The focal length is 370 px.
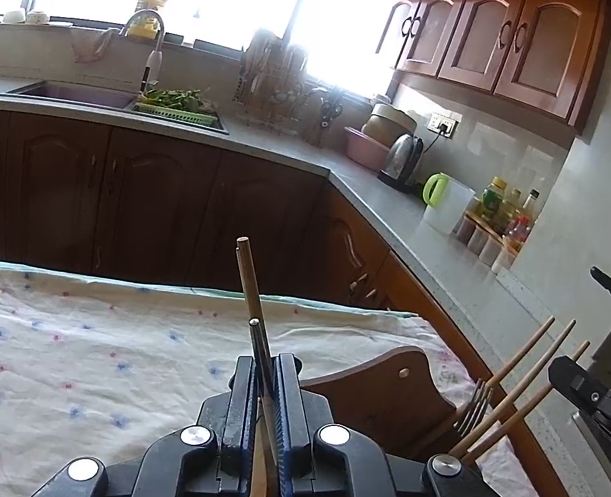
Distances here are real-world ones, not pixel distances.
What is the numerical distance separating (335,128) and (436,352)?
1.27 m

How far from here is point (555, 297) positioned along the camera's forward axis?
730 mm

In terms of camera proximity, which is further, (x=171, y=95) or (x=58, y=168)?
(x=171, y=95)

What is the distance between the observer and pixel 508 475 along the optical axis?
35.6 centimetres

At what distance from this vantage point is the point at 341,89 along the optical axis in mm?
1443

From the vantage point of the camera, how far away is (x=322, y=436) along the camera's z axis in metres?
0.07

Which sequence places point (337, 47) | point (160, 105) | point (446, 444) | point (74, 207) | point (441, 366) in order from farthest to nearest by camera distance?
point (337, 47), point (160, 105), point (74, 207), point (441, 366), point (446, 444)

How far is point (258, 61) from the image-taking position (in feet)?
4.32

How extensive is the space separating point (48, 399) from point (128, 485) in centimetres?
26.7

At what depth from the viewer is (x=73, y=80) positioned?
122.3cm

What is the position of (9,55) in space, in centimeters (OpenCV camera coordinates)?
(-127.0, -90.9, 105.3)

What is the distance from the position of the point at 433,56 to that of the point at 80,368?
1441 millimetres

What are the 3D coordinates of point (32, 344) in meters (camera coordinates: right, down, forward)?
(-0.261, 0.090, 0.272)

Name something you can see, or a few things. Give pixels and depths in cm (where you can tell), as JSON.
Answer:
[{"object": "fork", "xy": [473, 409], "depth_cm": 21.2}, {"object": "wooden chopstick", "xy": [248, 281], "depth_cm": 13.8}, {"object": "flowered tablecloth", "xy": [0, 382], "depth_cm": 22.1}, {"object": "thin metal chopstick", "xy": [260, 352]}]

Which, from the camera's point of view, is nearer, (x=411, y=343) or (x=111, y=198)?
(x=411, y=343)

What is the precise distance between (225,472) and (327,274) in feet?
3.41

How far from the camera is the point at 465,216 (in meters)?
1.08

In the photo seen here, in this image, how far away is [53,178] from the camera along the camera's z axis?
0.94 meters
